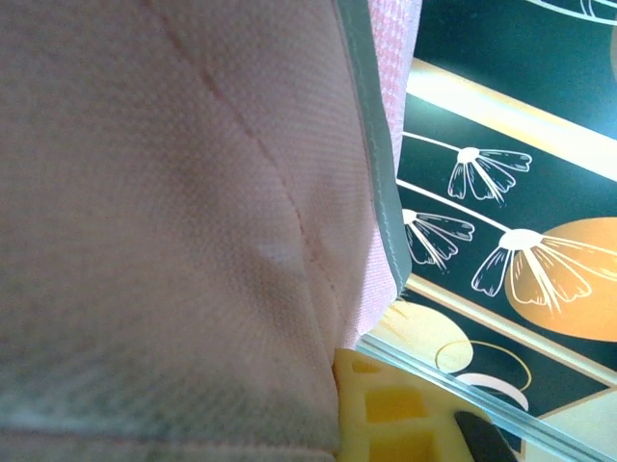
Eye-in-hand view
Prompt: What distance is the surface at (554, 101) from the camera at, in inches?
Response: 16.7

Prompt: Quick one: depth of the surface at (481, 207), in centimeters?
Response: 55.1

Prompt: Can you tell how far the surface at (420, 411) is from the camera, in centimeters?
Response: 7.6

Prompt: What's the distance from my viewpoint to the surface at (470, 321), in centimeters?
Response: 72.1

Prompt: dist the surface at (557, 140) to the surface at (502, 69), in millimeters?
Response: 110

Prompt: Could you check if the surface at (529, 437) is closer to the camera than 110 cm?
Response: yes

